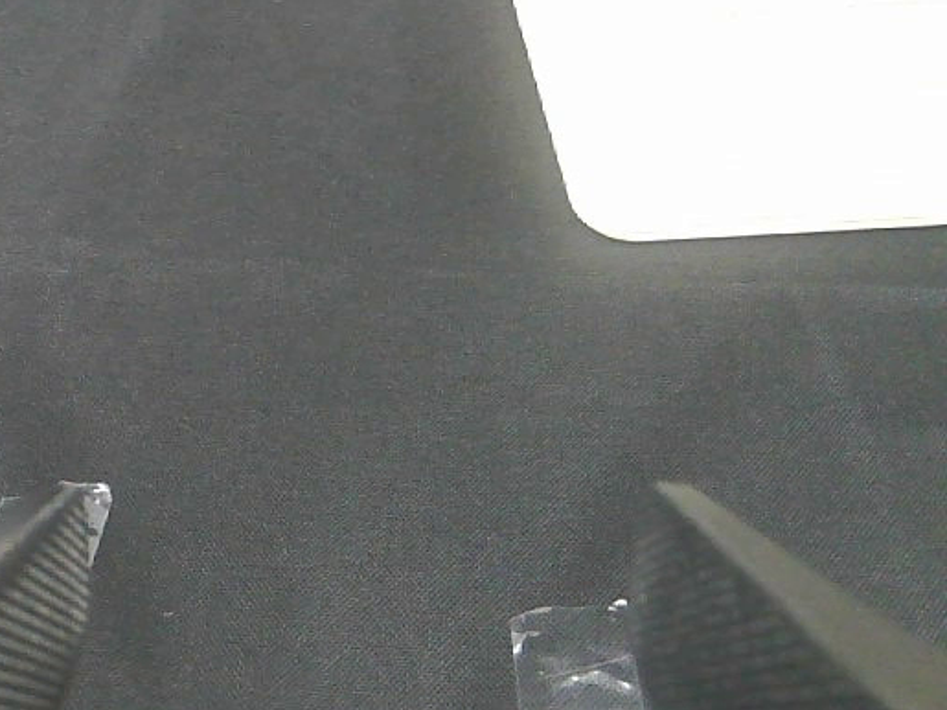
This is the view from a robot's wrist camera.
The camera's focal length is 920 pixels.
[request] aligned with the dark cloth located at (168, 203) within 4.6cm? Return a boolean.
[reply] False
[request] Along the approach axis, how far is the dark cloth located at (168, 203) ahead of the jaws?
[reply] Approx. 39.3cm.
